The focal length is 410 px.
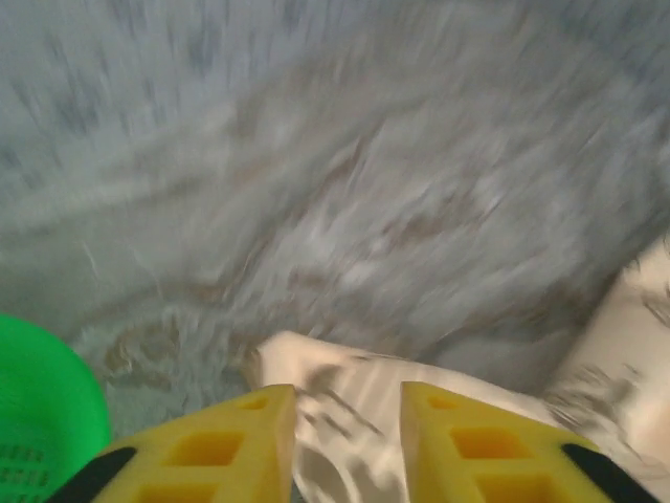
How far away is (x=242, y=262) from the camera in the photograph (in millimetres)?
315

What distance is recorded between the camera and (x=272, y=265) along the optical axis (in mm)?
320

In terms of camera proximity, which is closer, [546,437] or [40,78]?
[546,437]

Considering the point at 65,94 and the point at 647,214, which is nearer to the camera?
the point at 65,94

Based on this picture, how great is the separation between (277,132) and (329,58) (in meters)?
0.125

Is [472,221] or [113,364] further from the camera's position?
[472,221]

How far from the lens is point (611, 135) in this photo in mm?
504

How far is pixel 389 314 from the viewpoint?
1.067 ft

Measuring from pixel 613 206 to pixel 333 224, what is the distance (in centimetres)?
32.4

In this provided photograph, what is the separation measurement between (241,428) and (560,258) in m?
0.398

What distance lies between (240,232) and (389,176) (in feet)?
0.496

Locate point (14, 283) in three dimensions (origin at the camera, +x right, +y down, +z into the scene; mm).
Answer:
(-216, 21, 269)

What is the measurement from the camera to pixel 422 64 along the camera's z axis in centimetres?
47.5

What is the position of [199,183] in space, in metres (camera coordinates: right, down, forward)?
(-0.115, -0.056, 0.335)

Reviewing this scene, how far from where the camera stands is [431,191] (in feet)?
1.288

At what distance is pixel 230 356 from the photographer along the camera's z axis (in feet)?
0.926

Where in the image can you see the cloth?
[314,361]

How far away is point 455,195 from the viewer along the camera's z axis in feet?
1.306
